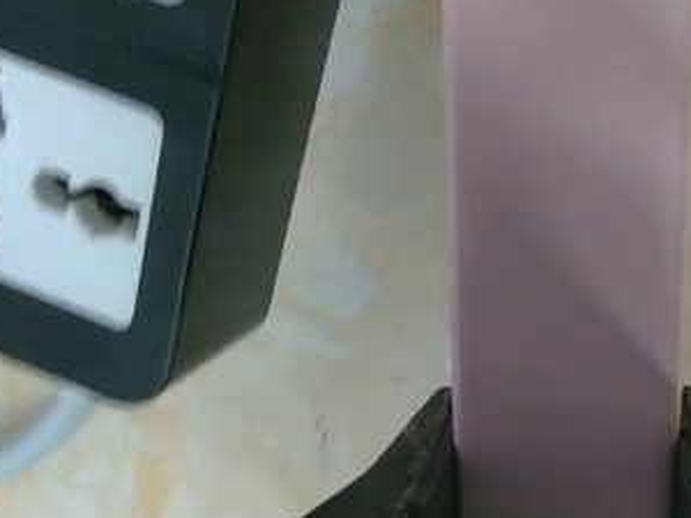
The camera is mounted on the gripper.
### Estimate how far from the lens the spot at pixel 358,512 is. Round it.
10 cm

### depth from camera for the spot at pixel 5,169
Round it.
15 cm

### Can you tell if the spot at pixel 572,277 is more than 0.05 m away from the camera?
yep

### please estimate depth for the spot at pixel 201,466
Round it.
20 cm

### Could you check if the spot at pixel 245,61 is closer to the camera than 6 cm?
nope

